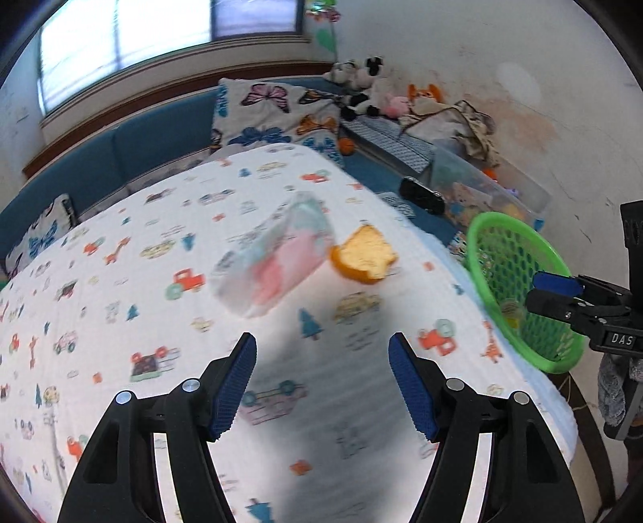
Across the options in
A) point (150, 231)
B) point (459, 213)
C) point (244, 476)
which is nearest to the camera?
point (244, 476)

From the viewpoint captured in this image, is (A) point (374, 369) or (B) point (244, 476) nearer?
(B) point (244, 476)

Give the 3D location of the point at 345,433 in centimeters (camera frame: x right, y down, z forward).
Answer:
(1.8, 11.6, 15.2)

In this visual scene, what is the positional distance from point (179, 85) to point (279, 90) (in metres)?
0.59

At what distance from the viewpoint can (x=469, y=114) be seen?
681 millimetres

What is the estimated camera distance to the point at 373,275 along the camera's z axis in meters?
0.23

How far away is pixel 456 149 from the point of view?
2.380 feet

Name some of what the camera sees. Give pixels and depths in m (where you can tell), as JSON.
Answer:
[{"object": "patterned tablecloth", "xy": [121, 281], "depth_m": 0.222}, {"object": "clear toy bin", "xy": [490, 193]}, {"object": "blue sofa", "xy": [160, 141], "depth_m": 0.783}, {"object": "green mesh basket", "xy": [523, 289]}]

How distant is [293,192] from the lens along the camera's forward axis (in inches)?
12.97

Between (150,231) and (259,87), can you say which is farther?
(259,87)

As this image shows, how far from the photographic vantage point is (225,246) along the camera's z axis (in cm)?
26.1

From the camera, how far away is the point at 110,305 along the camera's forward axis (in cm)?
20.1

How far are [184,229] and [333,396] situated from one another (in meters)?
0.26

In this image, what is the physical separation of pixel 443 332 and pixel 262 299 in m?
0.17

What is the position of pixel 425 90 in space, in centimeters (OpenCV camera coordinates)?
(46.4, -81.1, 79.8)

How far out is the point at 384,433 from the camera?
15.2 centimetres

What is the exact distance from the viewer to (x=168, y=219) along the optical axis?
0.29m

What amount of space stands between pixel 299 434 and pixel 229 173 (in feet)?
1.23
